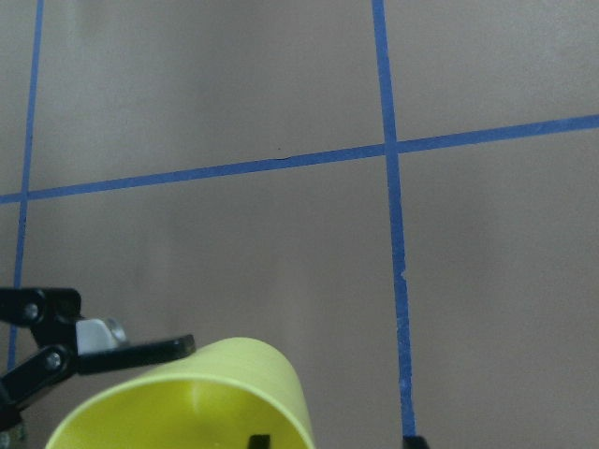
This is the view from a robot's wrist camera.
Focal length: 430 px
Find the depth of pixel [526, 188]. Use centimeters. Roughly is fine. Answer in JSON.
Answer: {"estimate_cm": 32}
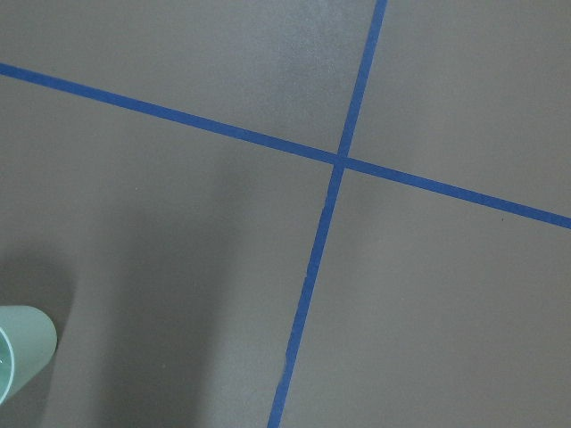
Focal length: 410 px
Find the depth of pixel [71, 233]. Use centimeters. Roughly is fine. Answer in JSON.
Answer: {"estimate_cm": 36}
